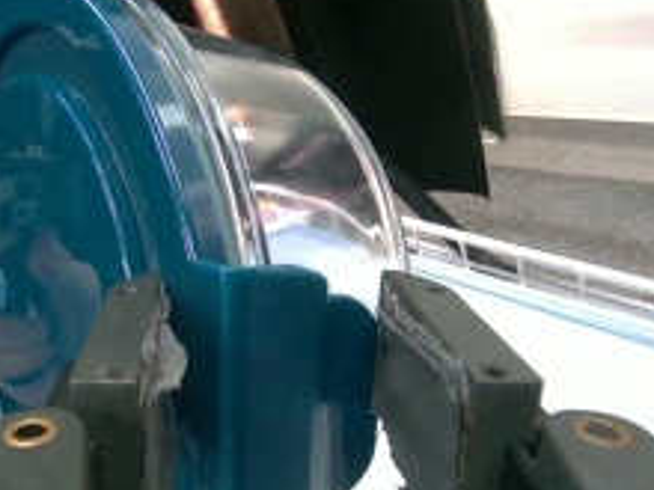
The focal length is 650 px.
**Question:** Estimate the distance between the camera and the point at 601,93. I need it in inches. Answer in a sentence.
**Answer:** The camera is 71.1 inches from the point at 601,93.

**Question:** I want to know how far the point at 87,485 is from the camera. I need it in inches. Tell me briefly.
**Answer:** Roughly 2.2 inches.

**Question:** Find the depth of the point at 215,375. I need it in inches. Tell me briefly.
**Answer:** Looks like 3.5 inches.

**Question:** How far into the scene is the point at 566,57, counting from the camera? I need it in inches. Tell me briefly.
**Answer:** Around 70.7 inches.

